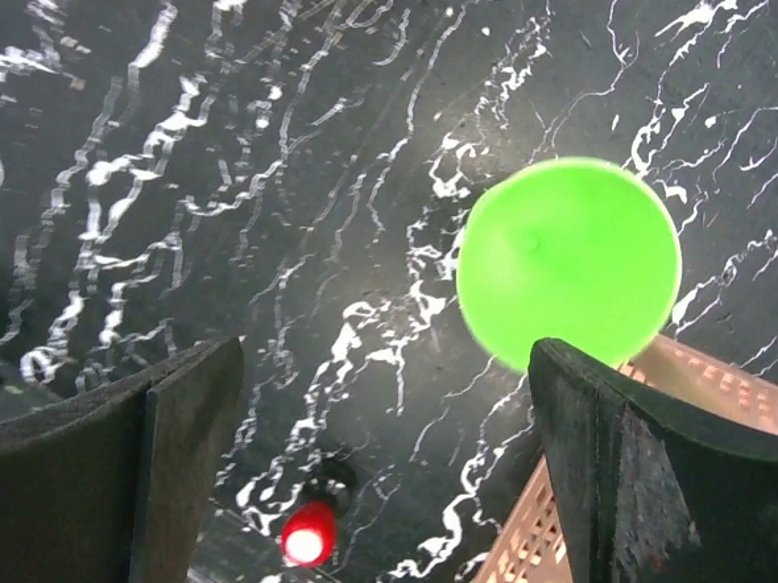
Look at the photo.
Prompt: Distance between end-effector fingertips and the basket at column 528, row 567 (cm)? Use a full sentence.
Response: The gap from the gripper tips to the basket at column 528, row 567 is around 26.5 cm.

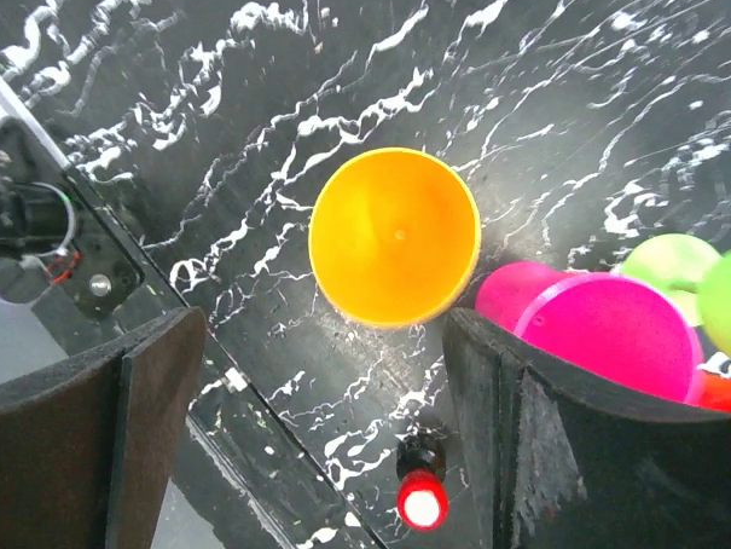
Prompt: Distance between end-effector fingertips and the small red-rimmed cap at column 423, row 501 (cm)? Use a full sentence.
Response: The gap from the gripper tips to the small red-rimmed cap at column 423, row 501 is around 23.5 cm.

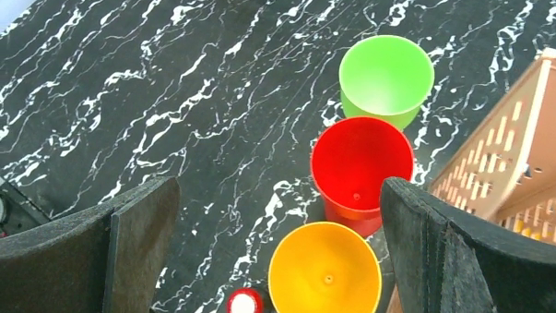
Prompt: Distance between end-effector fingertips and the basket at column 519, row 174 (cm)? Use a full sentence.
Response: The gap from the gripper tips to the basket at column 519, row 174 is around 11.9 cm.

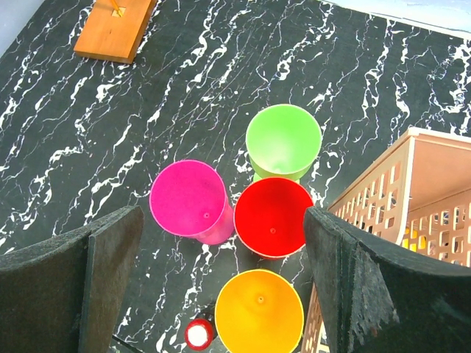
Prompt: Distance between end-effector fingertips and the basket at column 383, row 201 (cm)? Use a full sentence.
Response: The gap from the gripper tips to the basket at column 383, row 201 is around 13.9 cm.

